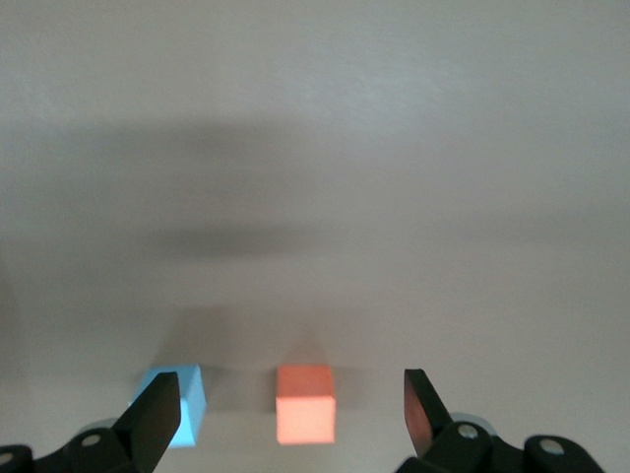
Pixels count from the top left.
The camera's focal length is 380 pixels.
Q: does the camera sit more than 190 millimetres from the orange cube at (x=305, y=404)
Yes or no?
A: yes
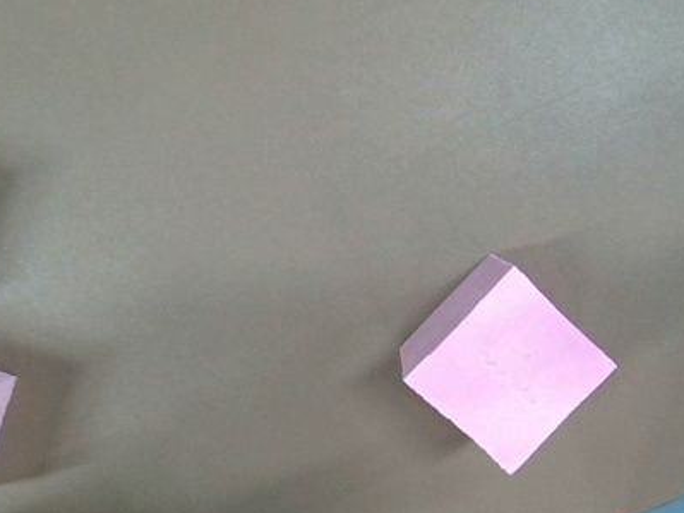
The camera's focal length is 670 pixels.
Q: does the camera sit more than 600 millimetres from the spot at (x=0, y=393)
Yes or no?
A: no
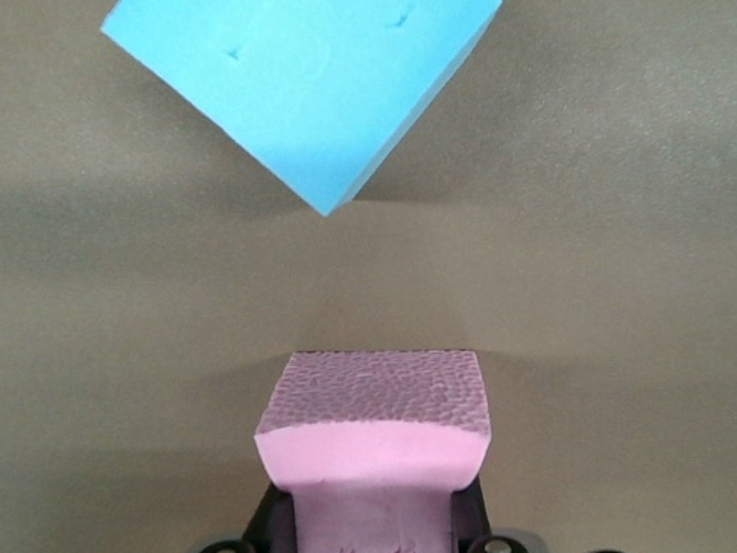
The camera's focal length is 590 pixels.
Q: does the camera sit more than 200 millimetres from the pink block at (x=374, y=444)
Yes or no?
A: no
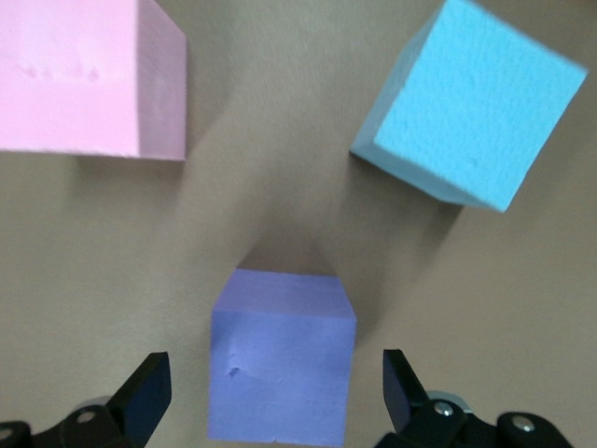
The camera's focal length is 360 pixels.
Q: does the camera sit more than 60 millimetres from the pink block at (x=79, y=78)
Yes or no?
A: yes
